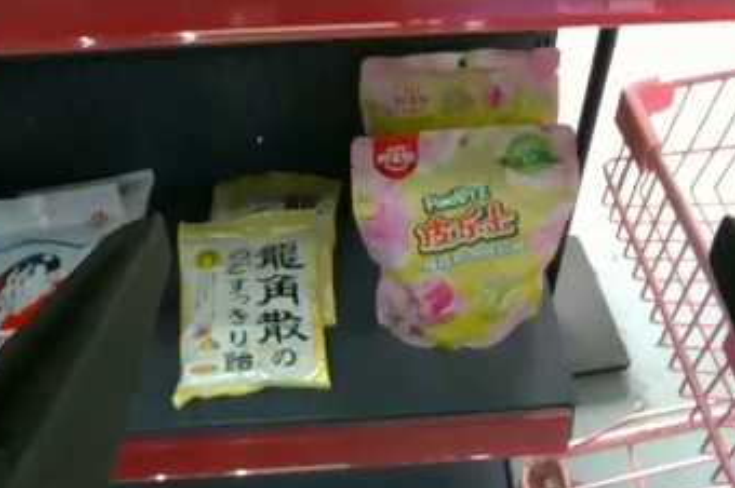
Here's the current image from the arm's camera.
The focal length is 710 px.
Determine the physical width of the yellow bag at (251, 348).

12.2 cm

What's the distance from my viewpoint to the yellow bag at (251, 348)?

61.7 cm

